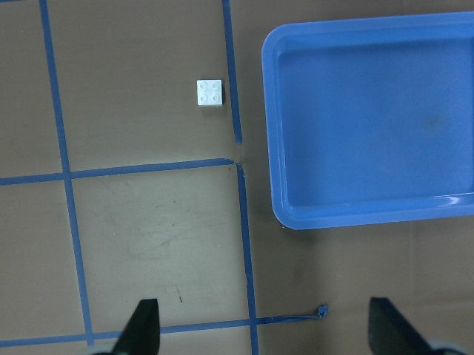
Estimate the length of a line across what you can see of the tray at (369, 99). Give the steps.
Actual size: about 26.2 cm
Opposite edges: (366, 19), (380, 222)
Size in the image = sqrt((380 - 366)^2 + (222 - 19)^2) = 203 px
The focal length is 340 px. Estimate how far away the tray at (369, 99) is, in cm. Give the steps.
Depth = focal length * actual size / size in the image = 340 * 26.2 / 203 = 43.9 cm
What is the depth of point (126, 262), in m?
0.49
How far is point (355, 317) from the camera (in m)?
0.51
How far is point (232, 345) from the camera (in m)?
0.51
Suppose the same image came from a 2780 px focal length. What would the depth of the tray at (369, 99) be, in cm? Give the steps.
Depth = focal length * actual size / size in the image = 2780 * 26.2 / 203 = 358.8 cm
